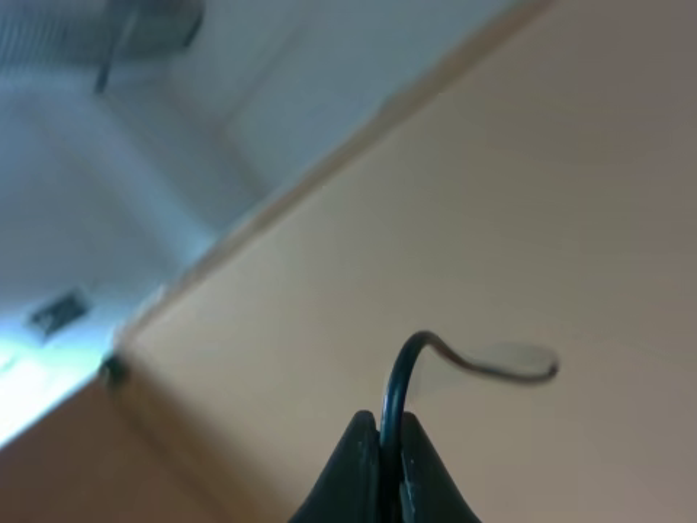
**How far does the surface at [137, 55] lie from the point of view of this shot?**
2.17 m.

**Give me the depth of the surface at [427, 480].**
0.06 m.

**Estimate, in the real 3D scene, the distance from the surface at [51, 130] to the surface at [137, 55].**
0.70 m.

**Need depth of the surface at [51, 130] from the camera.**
2.50 m.

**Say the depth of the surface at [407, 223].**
0.65 m.

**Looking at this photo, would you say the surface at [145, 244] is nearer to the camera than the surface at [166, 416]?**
No.

